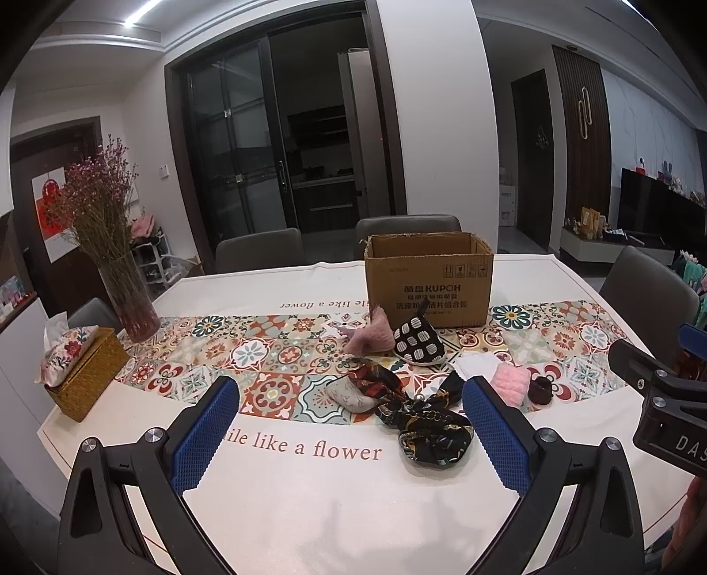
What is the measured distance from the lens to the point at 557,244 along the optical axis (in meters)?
2.215

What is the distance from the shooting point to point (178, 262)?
179.9cm

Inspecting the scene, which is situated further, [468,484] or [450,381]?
[450,381]

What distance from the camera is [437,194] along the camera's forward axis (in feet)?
4.798

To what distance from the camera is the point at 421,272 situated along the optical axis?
0.456m

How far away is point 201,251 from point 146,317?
4.755 feet

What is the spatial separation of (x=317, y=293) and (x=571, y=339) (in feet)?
2.030

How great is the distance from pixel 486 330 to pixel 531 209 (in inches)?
127.19

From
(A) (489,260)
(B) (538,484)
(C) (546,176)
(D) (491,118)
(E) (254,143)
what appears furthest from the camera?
(C) (546,176)

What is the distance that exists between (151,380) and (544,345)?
81.7 cm

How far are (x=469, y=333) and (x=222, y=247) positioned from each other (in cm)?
90.8

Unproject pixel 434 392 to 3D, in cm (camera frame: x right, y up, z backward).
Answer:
(12.9, -13.9, -38.6)

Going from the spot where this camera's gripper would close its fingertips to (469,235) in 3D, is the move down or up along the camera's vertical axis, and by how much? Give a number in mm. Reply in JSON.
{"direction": "up", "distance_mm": 178}

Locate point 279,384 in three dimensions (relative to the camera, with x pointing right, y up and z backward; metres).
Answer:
(-0.121, -0.144, -0.441)

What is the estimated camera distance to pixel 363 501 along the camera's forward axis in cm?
25.5

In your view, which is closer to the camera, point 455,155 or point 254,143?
point 455,155

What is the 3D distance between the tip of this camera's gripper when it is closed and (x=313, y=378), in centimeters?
33.5

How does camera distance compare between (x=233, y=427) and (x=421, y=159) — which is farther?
(x=421, y=159)

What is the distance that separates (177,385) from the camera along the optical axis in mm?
452

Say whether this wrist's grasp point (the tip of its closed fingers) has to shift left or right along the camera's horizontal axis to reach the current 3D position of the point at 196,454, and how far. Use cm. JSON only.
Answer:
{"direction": "left", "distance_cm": 5.1}

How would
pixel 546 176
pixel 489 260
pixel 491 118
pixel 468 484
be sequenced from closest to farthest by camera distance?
pixel 468 484 < pixel 489 260 < pixel 491 118 < pixel 546 176

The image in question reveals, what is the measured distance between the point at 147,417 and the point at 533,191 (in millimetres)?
3796

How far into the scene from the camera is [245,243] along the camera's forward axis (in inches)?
37.32

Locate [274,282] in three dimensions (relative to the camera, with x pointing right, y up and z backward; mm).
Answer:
(-233, 55, -807)

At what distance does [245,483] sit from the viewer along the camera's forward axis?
28.0cm

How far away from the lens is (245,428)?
0.363m

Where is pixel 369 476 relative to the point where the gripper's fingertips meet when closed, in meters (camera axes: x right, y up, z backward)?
(0.023, -0.180, -0.153)
